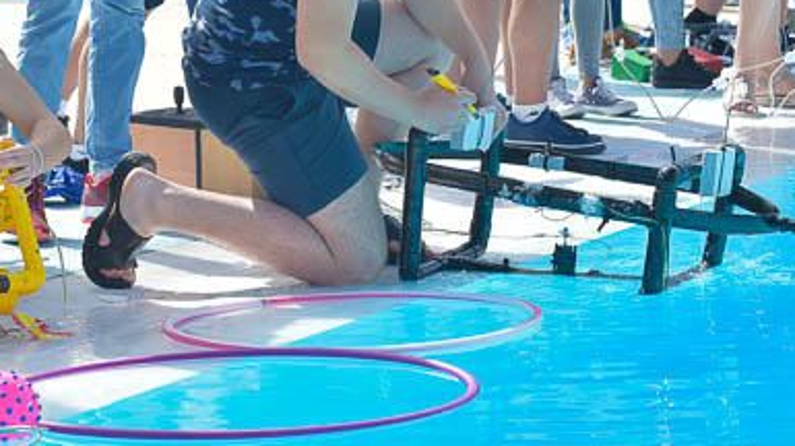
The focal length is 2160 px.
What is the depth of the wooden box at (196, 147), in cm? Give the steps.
Opposite edges: (134, 115), (260, 193)
Actual size: about 42.4 cm
Apparent size = sqrt((260 - 134)^2 + (193 - 115)^2) = 148 px
Distance from the camera = focal length * actual size / apparent size = 2160 * 42.4 / 148 = 618.8 cm
